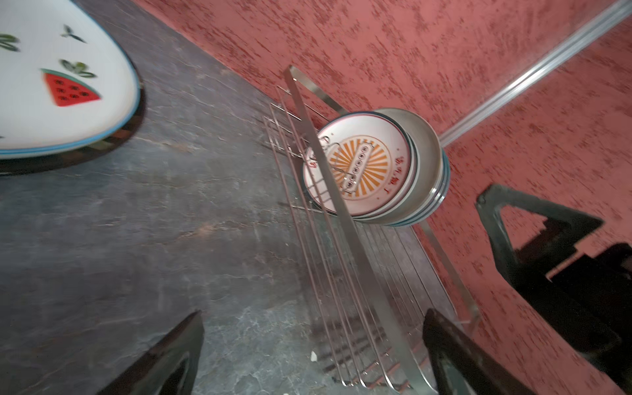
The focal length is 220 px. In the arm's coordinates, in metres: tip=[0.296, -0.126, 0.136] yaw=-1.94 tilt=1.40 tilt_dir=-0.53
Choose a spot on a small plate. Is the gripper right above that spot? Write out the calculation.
Small plate: at (363, 139)
Spot straight below the gripper: (186, 385)
Offset right in the image ≈ 0.117 m
Offset up in the image ≈ 0.310 m
Image right, in the arm's axes = (cos(yaw), sin(yaw)) = (cos(-1.94), sin(-1.94)) = (-0.361, -0.933)
Image up, in the arm's axes = (-sin(yaw), cos(yaw)) = (0.933, -0.361)
Move = offset right × image right + offset up × image up = 0.117 × (-0.361, -0.933) + 0.310 × (0.933, -0.361) = (0.247, -0.221) m
New position = tip + move = (0.296, -0.126) + (0.247, -0.221) = (0.543, -0.347) m
Length of the move = √(0.247² + (-0.221)²) = 0.331 m
Lined up (within 0.02 m)? 0.331 ≥ 0.02, so no
